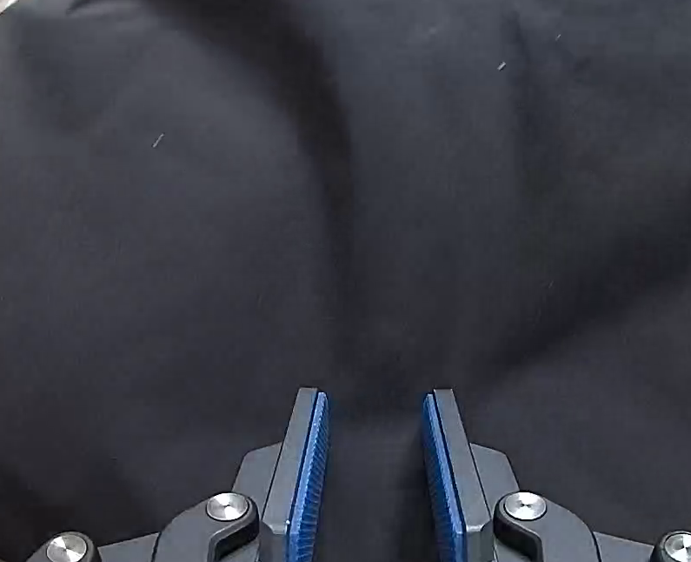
[INFO] the surface at column 523, row 416 range from camera: 119 mm
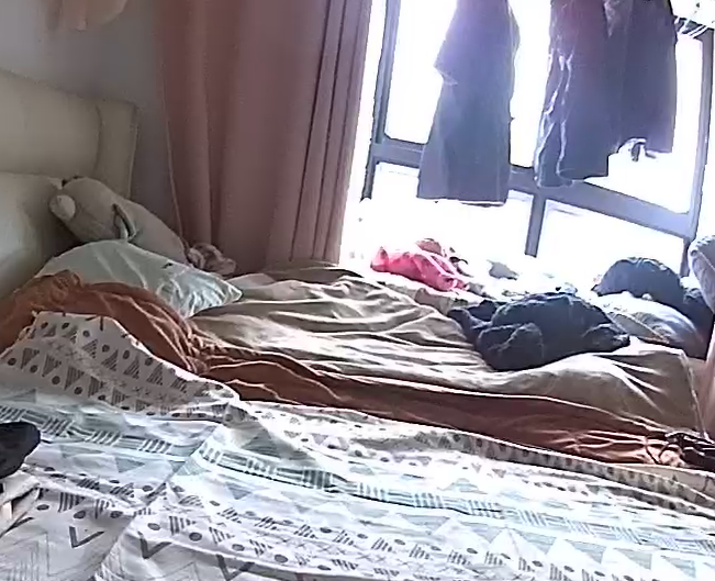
[INFO] the surface at column 526, row 78 range from camera: 2670 mm
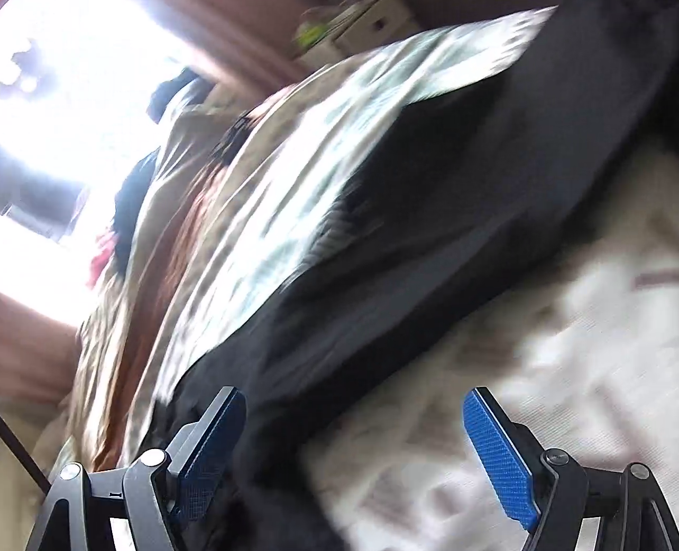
[INFO] the surface at column 557, row 209 range from camera: 116 mm
